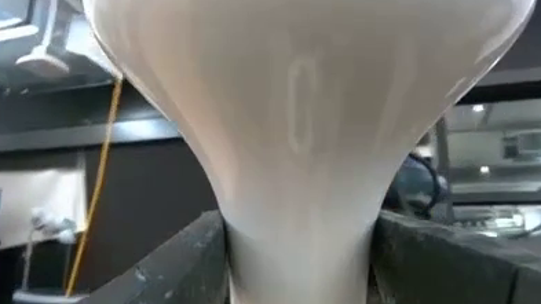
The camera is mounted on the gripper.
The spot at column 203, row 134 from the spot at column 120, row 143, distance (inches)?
My estimate is 137.2in.

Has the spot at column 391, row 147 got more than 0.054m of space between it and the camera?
yep

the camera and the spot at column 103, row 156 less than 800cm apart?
yep

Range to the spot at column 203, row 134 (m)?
Its depth is about 0.080m.

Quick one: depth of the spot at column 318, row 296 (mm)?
93mm.

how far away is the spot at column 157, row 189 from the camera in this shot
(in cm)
Roughly 318.2cm.

